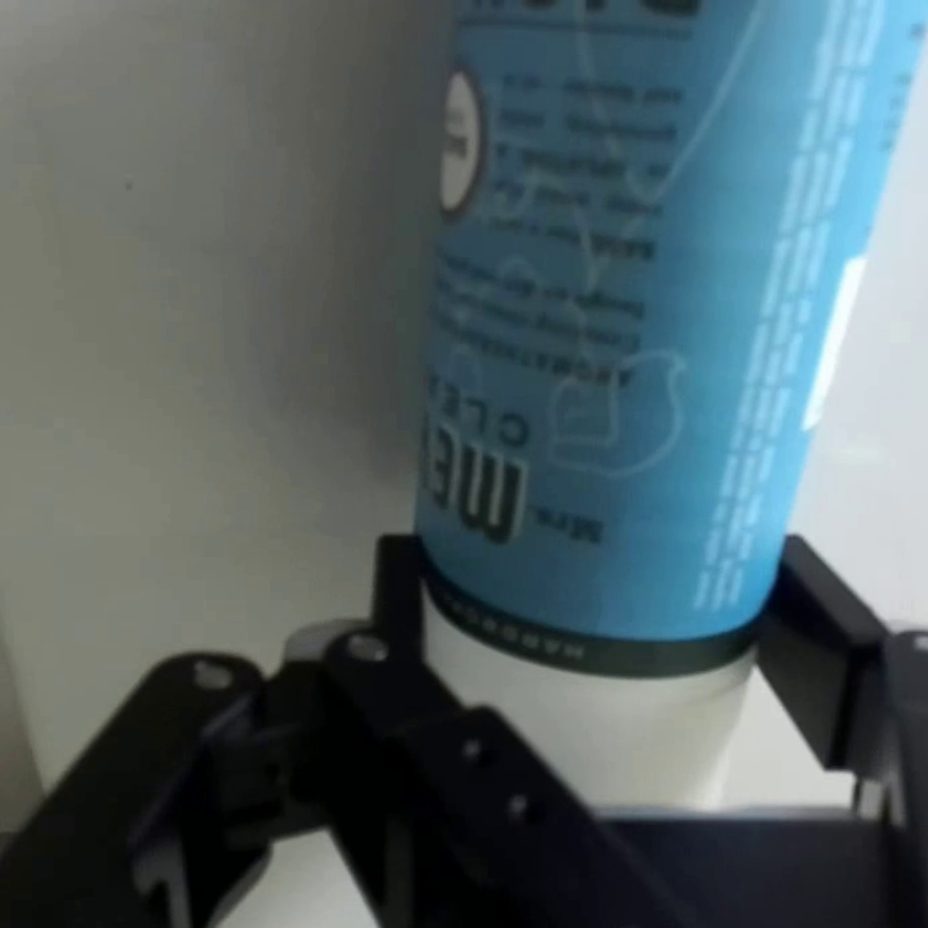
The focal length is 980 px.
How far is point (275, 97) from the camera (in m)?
0.162
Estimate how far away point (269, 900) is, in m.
0.243
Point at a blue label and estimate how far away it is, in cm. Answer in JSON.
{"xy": [672, 125], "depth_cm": 11.2}
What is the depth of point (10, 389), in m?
0.183
